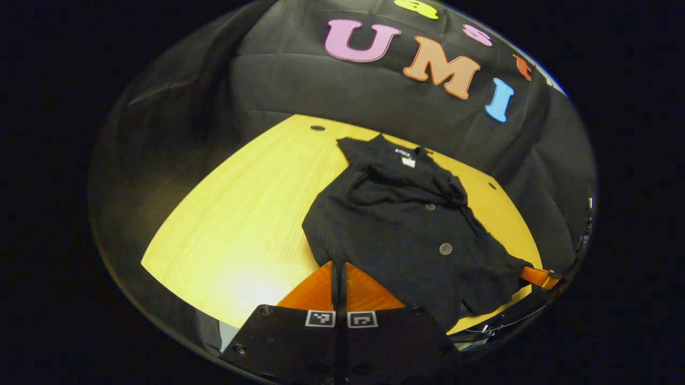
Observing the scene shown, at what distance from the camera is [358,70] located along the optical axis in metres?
0.505

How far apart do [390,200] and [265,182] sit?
230 millimetres

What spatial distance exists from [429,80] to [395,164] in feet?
1.764

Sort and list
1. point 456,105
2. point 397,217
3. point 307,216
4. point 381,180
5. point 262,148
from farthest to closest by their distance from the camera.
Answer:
1. point 456,105
2. point 262,148
3. point 381,180
4. point 397,217
5. point 307,216

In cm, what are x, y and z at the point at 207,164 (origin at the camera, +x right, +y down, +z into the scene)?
(-57.9, -14.7, 54.9)

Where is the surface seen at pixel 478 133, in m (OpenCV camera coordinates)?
(0.677, -0.347, 0.590)

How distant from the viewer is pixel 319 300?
85 millimetres

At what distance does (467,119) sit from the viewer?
56.6 centimetres

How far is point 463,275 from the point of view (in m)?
0.188

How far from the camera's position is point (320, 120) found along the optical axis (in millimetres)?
627

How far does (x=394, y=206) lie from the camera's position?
0.954ft

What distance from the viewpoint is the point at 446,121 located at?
603 mm

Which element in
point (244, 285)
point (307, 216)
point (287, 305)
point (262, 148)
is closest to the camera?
point (287, 305)

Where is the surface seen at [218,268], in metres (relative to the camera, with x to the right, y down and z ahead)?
(-0.149, 0.101, 0.144)

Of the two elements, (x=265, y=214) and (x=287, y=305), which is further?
(x=265, y=214)

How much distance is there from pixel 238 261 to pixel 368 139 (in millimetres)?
544

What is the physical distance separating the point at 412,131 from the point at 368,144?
364 millimetres

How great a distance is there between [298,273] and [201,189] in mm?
238

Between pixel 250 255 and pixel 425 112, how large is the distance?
0.806m

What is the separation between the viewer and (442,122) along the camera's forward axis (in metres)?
0.614

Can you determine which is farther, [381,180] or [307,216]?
[381,180]

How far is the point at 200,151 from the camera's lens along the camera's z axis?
0.476 m

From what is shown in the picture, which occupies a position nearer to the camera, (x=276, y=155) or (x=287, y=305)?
(x=287, y=305)
